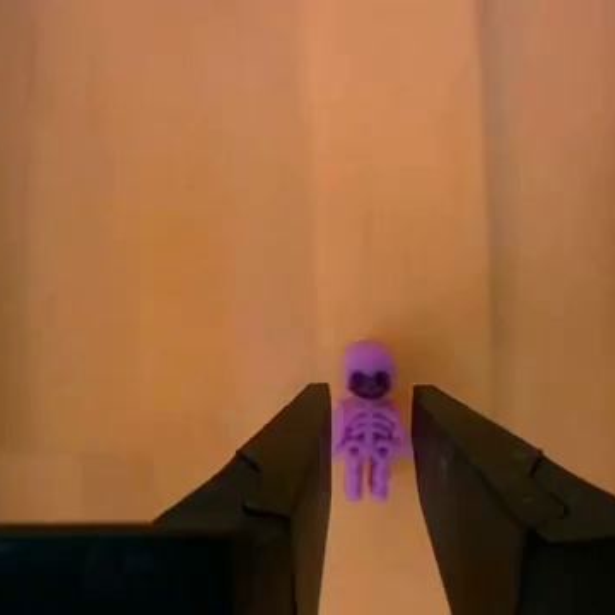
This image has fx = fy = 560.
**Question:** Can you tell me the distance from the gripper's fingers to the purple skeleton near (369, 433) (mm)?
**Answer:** It measures 10 mm.

